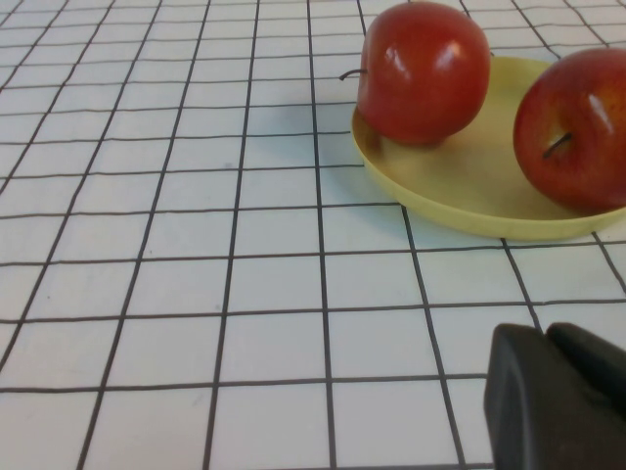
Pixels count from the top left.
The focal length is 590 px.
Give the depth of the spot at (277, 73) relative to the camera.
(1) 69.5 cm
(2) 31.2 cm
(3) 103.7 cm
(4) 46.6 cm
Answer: (4) 46.6 cm
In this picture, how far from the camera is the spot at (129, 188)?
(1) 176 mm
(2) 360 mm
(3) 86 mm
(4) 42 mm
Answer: (2) 360 mm
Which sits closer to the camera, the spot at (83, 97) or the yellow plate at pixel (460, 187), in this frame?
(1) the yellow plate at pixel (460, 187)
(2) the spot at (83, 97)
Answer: (1) the yellow plate at pixel (460, 187)
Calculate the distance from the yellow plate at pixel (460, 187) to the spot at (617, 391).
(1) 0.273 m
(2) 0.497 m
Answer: (1) 0.273 m
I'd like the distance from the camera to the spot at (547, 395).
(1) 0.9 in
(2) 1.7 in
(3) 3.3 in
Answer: (3) 3.3 in
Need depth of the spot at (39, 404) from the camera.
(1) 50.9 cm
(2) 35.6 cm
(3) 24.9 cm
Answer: (3) 24.9 cm
